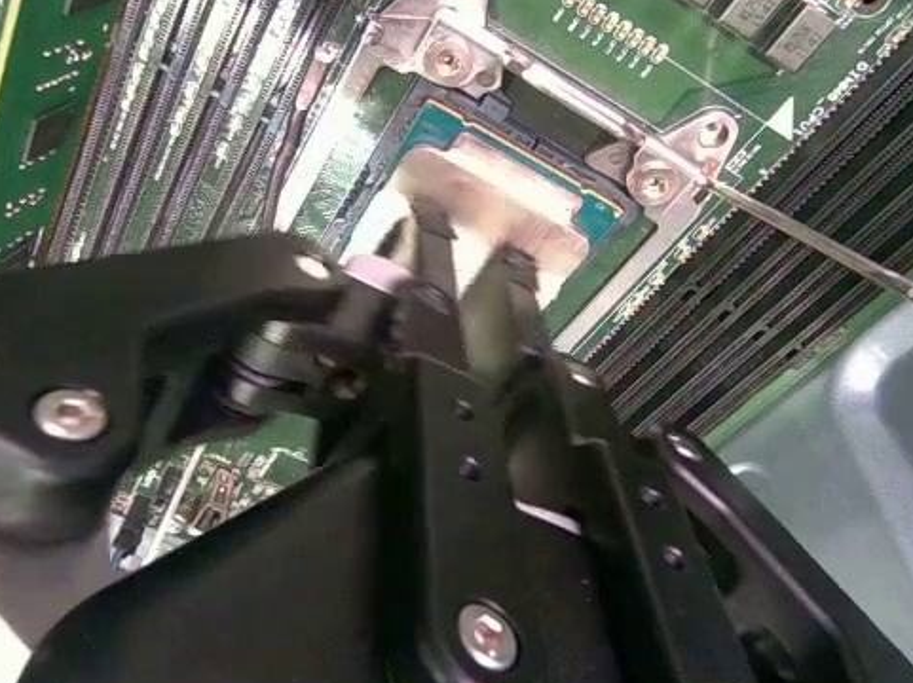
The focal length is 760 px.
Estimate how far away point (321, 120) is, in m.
0.15
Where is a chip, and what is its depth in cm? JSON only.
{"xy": [54, 126], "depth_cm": 13.3}
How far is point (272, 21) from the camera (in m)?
0.14
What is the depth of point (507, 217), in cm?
14.9
